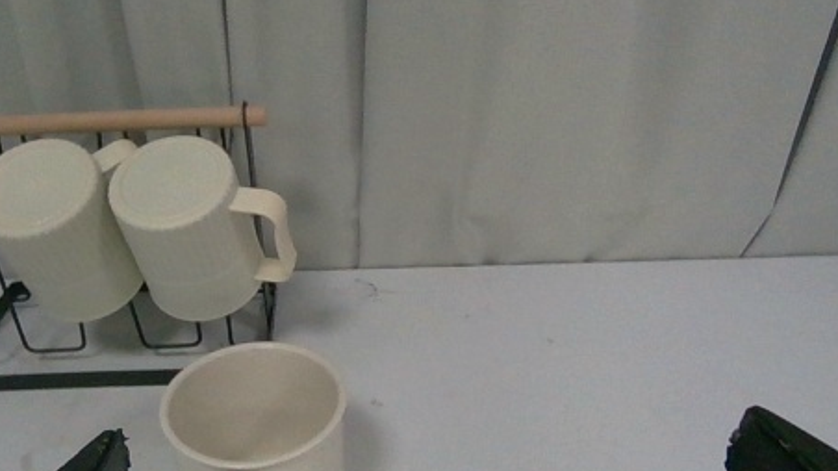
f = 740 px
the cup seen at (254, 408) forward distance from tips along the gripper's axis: 26 centimetres.
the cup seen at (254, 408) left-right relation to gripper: Left.
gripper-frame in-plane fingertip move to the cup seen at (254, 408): 6 centimetres left / 22 centimetres down.
